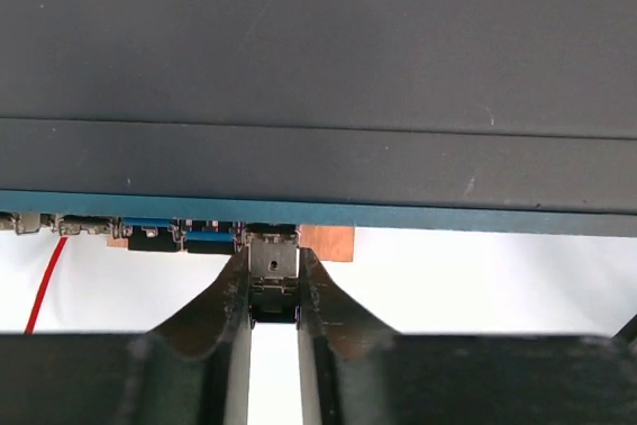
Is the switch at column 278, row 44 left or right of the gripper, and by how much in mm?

1 mm to the right.

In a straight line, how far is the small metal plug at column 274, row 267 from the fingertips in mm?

25 mm.

